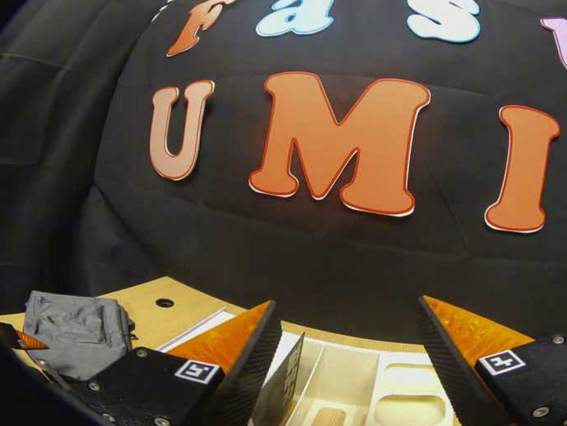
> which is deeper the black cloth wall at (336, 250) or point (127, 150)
point (127, 150)
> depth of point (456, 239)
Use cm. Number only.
43.5
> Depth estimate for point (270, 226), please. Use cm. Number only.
60.2
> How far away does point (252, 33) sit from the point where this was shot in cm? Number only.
55.7
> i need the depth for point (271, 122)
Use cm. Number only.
54.8
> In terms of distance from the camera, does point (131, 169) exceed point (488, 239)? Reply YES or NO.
YES
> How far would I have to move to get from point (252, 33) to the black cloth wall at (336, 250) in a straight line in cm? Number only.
66.2
